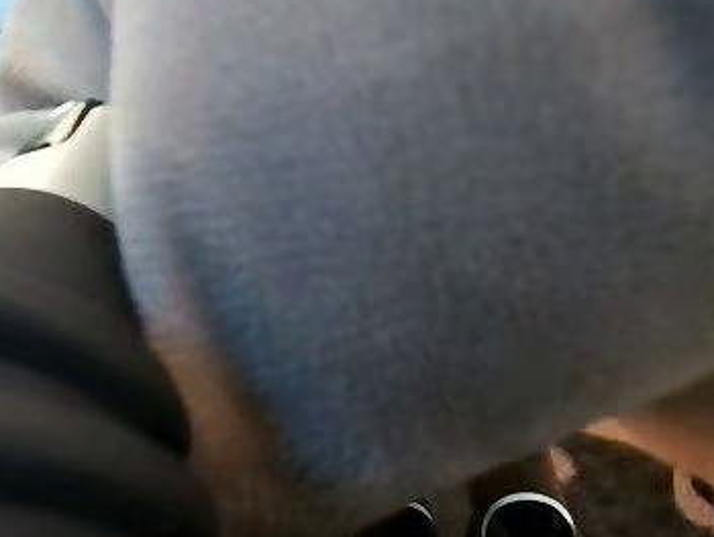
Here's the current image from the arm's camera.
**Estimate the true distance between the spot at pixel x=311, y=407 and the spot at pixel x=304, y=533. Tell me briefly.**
I get 18 millimeters.

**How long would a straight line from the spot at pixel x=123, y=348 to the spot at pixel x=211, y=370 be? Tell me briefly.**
Around 12 millimeters, point to point.

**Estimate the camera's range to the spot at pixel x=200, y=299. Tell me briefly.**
Around 61 millimeters.

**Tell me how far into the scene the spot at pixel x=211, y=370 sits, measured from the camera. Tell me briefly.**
Its depth is about 63 millimeters.

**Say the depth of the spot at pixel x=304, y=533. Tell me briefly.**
71 millimeters from the camera.

